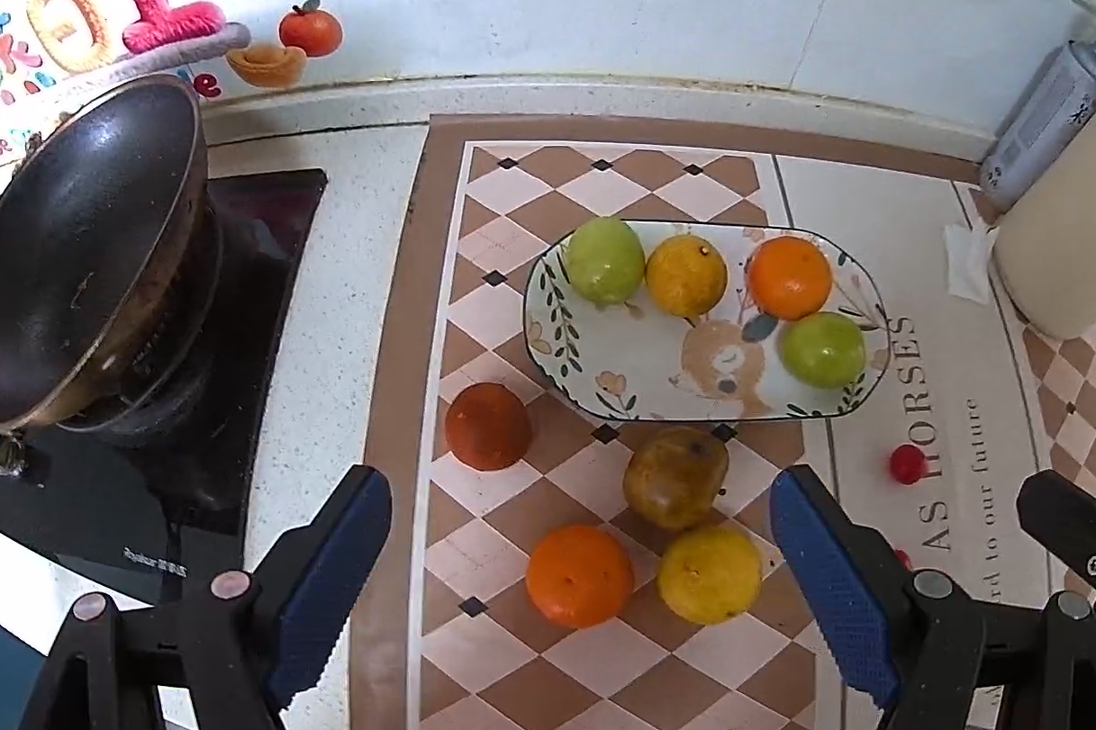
Hey, how wide's the green fruit at pixel (601,256) in mm?
I'd put it at 54 millimetres.
Camera distance of the green fruit at pixel (601,256) in mm?
The camera is 370 millimetres from the green fruit at pixel (601,256).
What's the depth of the orange at pixel (581,573) in this frame in mm?
Estimated at 285 millimetres.
What depth would a depth sensor at the camera report for the yellow fruit at pixel (711,573) in mm?
Around 276 millimetres.
